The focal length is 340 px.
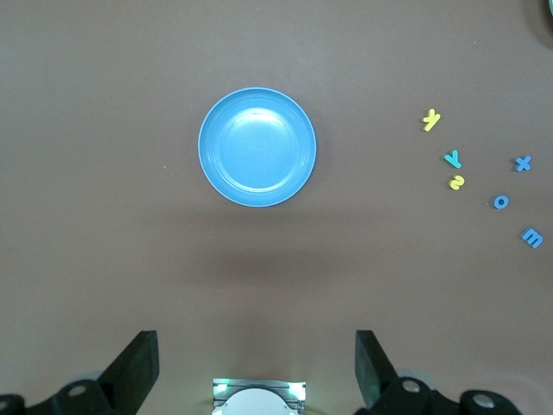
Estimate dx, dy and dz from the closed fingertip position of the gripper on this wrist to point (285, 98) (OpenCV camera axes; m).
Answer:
(0.021, -0.244, 0.378)

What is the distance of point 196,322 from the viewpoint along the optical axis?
2.184ft

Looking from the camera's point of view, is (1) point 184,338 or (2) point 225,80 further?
(1) point 184,338

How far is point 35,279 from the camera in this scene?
0.64 metres

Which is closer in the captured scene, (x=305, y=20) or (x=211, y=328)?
(x=305, y=20)

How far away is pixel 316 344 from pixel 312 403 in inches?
5.76

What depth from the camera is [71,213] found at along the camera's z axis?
2.002 ft

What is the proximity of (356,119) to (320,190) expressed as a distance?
0.447 feet

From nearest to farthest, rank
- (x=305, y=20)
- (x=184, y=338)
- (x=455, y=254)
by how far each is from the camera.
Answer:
1. (x=305, y=20)
2. (x=455, y=254)
3. (x=184, y=338)

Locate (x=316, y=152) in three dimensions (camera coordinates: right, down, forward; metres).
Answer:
(0.065, -0.102, 0.585)

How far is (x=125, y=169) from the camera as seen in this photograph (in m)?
0.59

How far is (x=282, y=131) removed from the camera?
1.864 ft

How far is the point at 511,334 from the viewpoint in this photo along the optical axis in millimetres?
672

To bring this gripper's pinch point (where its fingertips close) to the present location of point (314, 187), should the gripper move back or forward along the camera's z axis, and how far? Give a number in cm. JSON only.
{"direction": "forward", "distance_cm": 43.5}

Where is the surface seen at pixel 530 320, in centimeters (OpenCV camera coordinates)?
(50.3, 21.8, 66.5)

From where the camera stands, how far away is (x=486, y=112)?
56.9cm

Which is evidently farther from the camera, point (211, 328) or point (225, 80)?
point (211, 328)

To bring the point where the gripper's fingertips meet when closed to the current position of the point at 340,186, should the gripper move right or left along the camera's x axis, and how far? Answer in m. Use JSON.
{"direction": "right", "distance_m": 0.119}

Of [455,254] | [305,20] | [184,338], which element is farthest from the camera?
[184,338]

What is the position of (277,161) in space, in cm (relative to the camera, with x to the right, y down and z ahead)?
(-0.2, -8.7, 58.1)

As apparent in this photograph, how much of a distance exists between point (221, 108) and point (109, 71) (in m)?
0.20

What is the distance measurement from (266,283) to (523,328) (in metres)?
0.53

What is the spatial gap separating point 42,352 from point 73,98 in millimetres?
515

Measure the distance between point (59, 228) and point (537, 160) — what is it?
87.6 cm

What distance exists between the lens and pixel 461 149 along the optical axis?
0.58 m

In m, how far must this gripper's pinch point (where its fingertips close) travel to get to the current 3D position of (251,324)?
0.53

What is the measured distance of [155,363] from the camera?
0.15 meters
